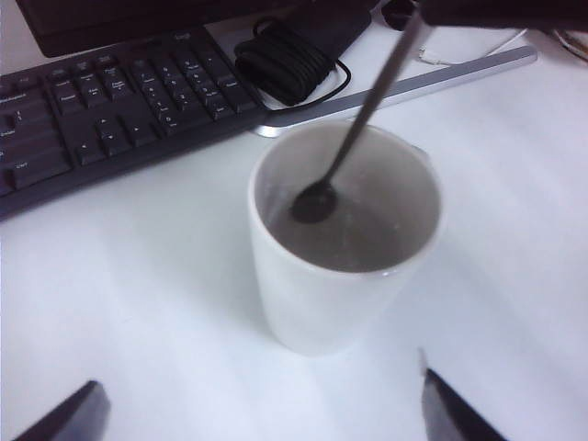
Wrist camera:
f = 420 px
closest between the surface at column 277, row 169 and the surface at column 434, row 342 = The surface at column 277, row 169
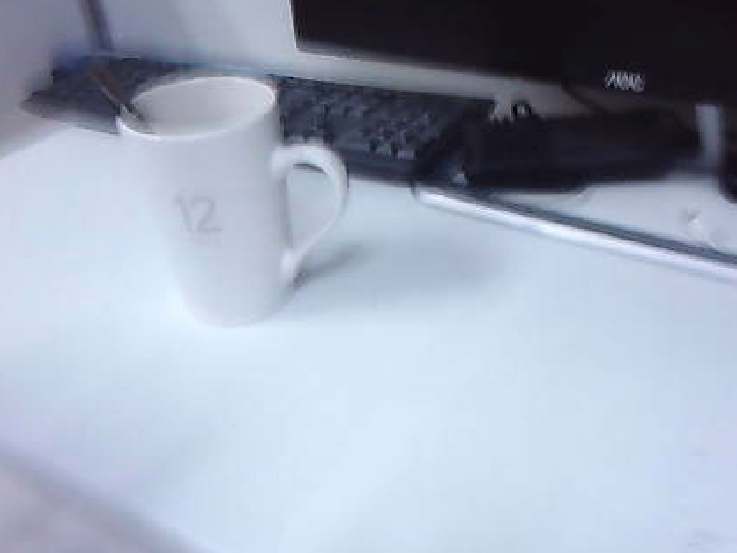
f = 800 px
closest between the surface at column 542, row 296 and the surface at column 369, row 173 = The surface at column 542, row 296
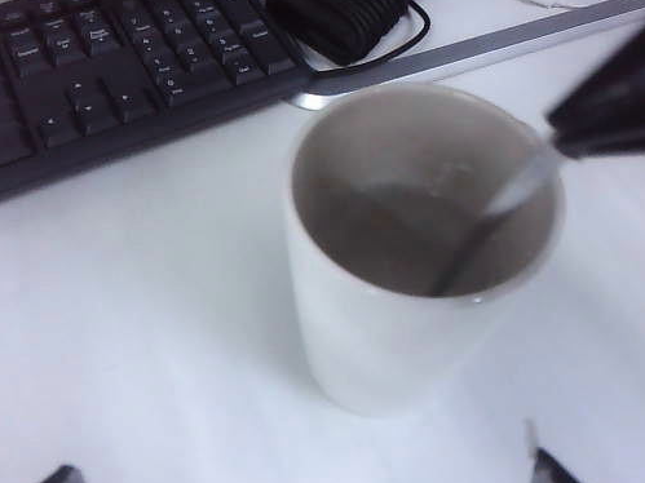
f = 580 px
closest between the surface at column 588, row 411 and the surface at column 316, row 58 = The surface at column 588, row 411
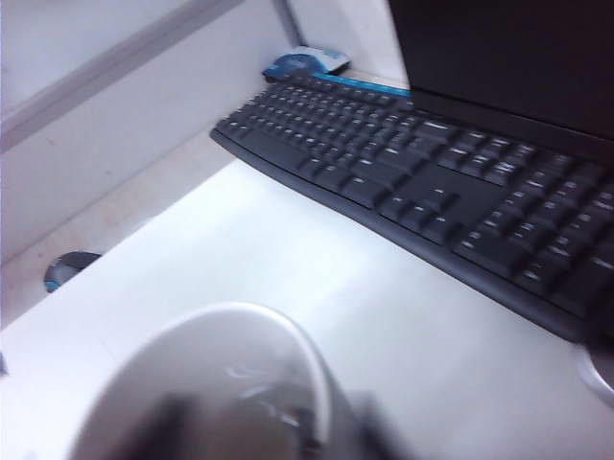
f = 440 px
closest between the surface at column 349, row 365 and the surface at column 285, row 105 = The surface at column 349, row 365
